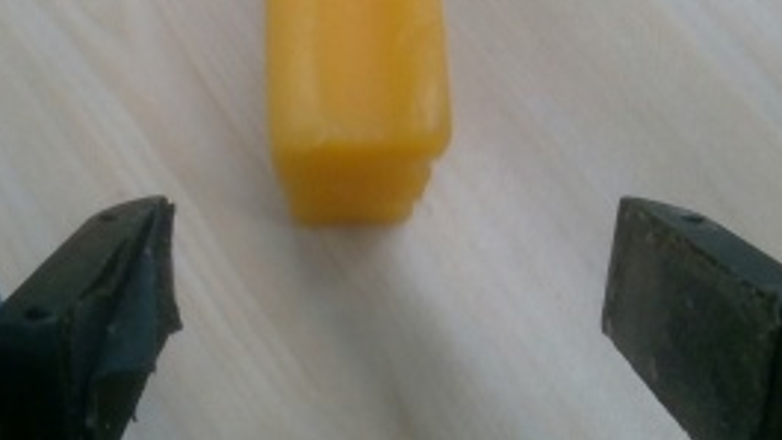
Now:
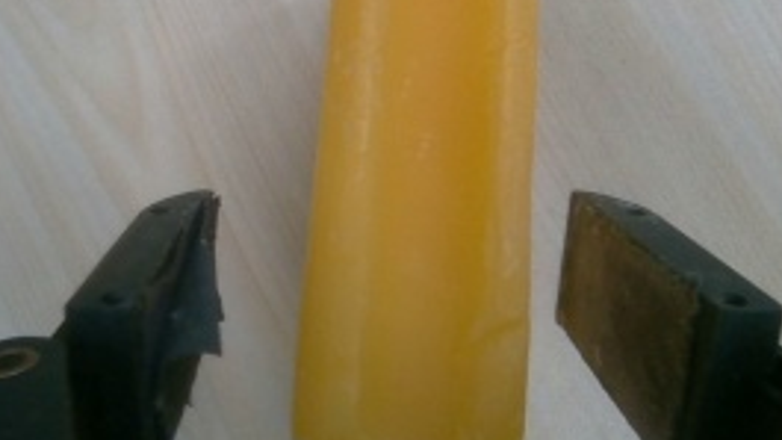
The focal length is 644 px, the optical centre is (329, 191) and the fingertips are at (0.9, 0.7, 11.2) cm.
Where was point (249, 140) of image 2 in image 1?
[221, 23]
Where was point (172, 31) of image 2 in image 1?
out of view
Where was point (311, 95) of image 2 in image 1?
out of view
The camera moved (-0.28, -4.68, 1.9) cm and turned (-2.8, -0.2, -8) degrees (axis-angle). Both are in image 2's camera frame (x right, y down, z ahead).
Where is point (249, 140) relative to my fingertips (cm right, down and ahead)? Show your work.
Same point in image 1: (221, 23)
Lens distortion: small
With the camera's turn undone = (221, 23) rotated by (2.8, 0.2, 8) degrees = (249, -24)
Parallax in y = -24 − 140 = -164 px
Pixels from centre = -24 − 191 = -215 px
Depth = (focal length × move down − pixels from centre × move ahead) / parallax = (644 × (-4.68) − (-215) × 1.9) / (-164) = (-3013.92 − (-408.5)) / (-164) = -2605.42 / (-164) = 15.9 cm
Right of the camera = (x − centre x) × depth / focal length = (249 − 329) × 15.9 / 644 = -2.0 cm
Down from the camera = (y − centre y) × depth / focal length = (140 − 191) × 15.9 / 644 = -1.3 cm
Offset = (right, down, depth) − fingertips = (-2.0, -1.3, 15.9) − (0.9, 0.7, 11.2) = (-2.9, -2.0, 4.7) cm
Would the fingertips close on that exact spot? no
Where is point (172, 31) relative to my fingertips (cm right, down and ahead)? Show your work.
Same point in image 1: out of view, so can't triangulate
Estimated depth ≈ 16.2 cm
Right of the camera = (x − centre x) × depth / focal length = (172 − 329) × 16.2 / 644 = -3.9 cm
Down from the camera = (y − centre y) × depth / focal length = (31 − 191) × 16.2 / 644 = -4.0 cm
Offset = (right, down, depth) − fingertips = (-3.9, -4.0, 16.2) − (0.9, 0.7, 11.2) = (-4.8, -4.7, 5.0) cm
Would the fingertips close on that exact spot? no
